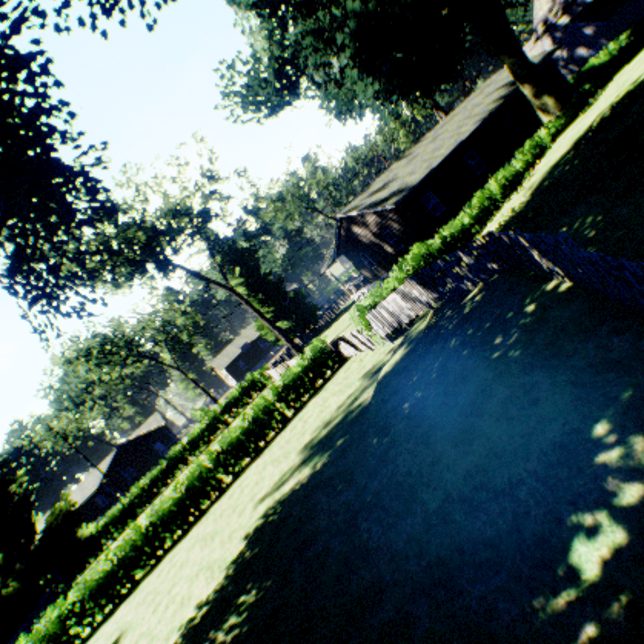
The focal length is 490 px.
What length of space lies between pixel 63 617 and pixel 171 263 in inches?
914

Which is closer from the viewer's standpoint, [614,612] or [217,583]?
[614,612]

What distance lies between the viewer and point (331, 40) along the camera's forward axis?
22.6 m

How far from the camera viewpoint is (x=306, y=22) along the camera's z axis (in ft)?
75.5

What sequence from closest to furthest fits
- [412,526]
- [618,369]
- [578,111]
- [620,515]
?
1. [620,515]
2. [618,369]
3. [412,526]
4. [578,111]

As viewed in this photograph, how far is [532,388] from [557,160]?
37.6 feet

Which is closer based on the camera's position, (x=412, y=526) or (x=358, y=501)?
(x=412, y=526)

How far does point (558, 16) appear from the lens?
171 ft

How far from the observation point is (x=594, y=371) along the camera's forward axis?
6.98 meters

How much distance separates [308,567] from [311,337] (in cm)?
4405

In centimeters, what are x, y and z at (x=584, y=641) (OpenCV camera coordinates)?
(260, 316, 460)

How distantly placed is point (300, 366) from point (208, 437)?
26185 millimetres

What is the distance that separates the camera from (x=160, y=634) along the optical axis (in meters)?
15.2

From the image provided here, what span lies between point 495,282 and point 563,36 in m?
56.1

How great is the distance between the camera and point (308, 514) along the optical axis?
13412 mm

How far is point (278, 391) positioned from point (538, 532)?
21.7 metres

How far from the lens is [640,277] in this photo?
575 centimetres

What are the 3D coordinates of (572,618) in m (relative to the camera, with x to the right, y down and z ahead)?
(2.62, 3.11, 4.89)

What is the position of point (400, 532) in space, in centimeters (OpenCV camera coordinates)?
(141, 374, 863)

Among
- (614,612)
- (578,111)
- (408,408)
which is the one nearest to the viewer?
(614,612)

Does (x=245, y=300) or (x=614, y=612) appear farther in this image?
(x=245, y=300)

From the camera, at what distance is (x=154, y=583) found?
21057 mm

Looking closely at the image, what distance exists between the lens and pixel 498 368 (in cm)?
918
